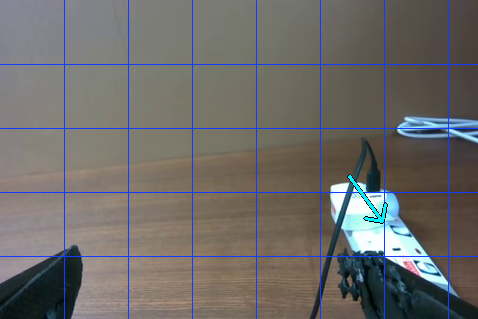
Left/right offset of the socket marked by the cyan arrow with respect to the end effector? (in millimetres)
180 right
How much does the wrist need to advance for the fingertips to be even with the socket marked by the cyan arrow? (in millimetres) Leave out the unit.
190
